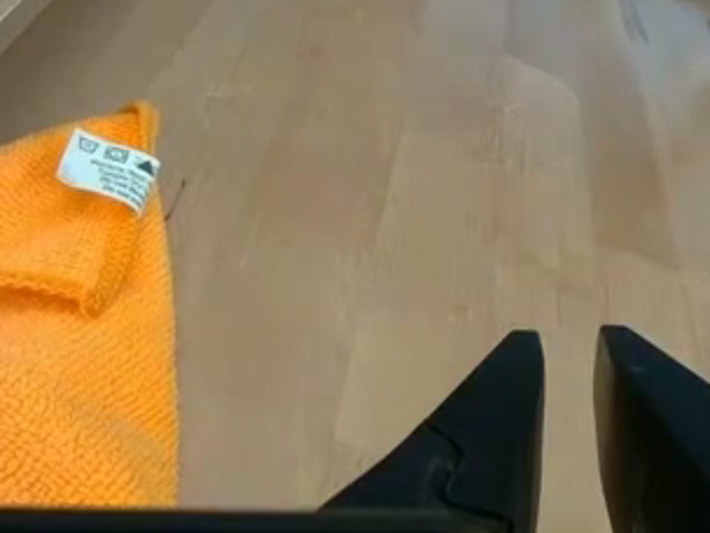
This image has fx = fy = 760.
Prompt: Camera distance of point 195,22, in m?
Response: 0.334 metres.

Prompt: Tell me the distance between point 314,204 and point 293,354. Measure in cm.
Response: 6.9 centimetres.

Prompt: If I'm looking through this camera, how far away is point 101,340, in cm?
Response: 18.9 centimetres.

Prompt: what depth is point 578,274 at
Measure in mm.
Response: 309 millimetres.

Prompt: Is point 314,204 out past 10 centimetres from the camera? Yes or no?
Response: Yes.

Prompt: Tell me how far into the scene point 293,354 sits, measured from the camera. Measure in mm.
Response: 235 millimetres.

